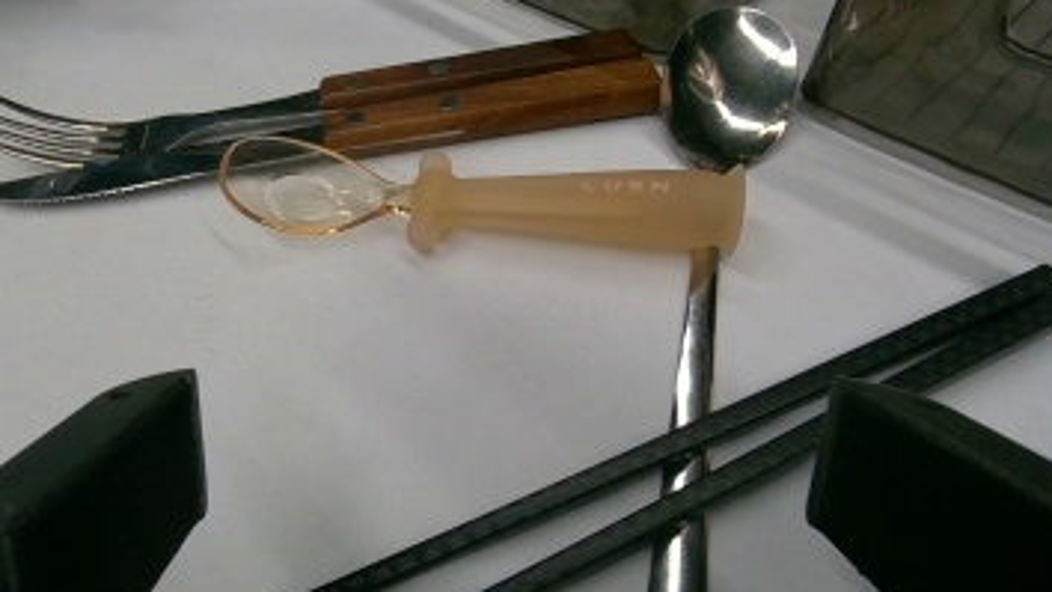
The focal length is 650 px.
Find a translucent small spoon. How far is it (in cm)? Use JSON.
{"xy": [298, 188], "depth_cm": 18.1}
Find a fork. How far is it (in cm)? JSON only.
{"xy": [411, 99], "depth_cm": 18.7}
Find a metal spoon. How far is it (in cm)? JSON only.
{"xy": [729, 84], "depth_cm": 16.9}
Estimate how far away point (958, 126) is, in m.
0.156
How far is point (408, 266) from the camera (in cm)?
16.2
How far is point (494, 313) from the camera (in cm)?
15.1
